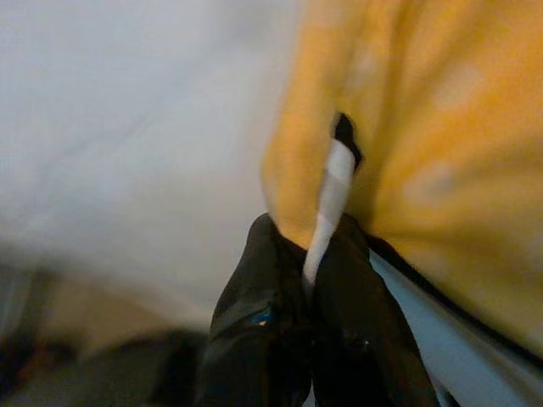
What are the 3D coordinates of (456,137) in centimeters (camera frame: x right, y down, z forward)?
(4.0, -1.4, 7.3)

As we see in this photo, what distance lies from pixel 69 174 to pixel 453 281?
168 mm

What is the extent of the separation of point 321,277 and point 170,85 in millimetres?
103

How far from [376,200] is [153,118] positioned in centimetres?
9.6

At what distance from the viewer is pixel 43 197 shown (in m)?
0.182

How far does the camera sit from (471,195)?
0.244 ft

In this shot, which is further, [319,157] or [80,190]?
[80,190]

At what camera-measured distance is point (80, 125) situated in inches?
6.32

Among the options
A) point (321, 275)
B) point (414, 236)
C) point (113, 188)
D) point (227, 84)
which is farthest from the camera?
point (113, 188)

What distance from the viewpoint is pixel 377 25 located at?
0.072 metres

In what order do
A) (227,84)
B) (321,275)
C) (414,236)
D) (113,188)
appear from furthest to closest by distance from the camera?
(113,188) > (227,84) > (414,236) > (321,275)

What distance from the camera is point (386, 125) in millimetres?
79

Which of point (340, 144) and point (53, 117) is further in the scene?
point (53, 117)

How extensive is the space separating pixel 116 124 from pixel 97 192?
3.4 centimetres

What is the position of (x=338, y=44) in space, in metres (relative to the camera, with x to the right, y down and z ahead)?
(0.015, -0.034, 0.073)

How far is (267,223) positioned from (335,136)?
0.079 ft

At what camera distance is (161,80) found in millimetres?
137

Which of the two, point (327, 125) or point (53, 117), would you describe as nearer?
point (327, 125)

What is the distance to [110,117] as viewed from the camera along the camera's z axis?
151 mm

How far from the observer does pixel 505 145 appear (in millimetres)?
69

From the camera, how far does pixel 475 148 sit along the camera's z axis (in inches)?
2.82

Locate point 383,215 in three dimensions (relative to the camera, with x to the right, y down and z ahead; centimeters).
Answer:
(3.0, 0.3, 8.9)
